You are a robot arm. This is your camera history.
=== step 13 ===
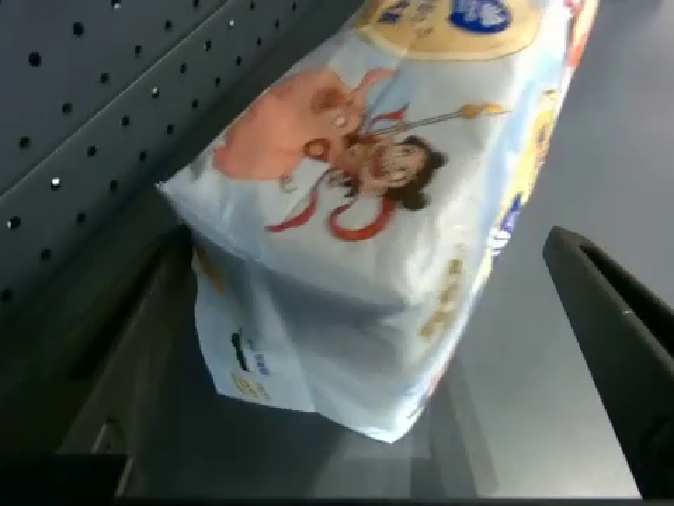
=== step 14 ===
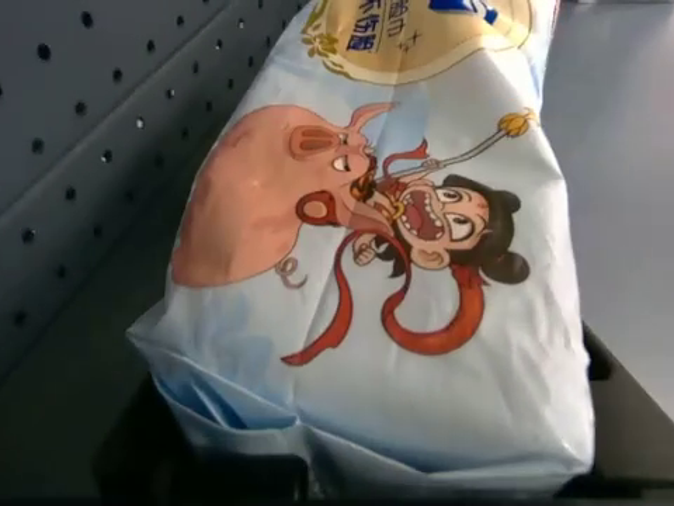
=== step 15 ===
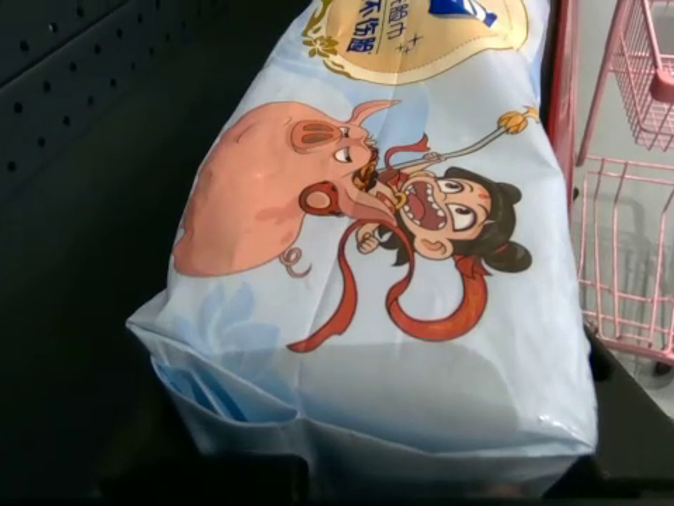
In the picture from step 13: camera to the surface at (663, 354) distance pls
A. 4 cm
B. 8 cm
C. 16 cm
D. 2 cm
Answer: B
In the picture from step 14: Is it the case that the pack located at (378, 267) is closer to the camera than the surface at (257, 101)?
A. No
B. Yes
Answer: B
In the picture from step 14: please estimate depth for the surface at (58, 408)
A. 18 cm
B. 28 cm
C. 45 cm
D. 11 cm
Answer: A
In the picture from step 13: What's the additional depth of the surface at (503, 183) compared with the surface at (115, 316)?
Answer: 3 cm.
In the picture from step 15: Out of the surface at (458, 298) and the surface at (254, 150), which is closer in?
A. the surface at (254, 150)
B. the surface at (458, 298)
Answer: B
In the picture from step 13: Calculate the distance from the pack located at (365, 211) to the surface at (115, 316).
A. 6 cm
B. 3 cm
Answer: A
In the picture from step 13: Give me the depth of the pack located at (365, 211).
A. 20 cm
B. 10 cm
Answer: B
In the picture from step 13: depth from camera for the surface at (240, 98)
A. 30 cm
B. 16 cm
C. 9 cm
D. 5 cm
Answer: A
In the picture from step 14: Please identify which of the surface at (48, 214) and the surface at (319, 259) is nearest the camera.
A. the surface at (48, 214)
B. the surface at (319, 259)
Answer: B
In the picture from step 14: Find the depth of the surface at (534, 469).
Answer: 6 cm.
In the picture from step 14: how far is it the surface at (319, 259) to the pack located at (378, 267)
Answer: 1 cm.
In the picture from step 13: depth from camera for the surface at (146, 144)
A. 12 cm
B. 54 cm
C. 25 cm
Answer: C
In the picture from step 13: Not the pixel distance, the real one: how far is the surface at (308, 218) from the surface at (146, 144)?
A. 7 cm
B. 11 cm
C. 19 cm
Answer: C
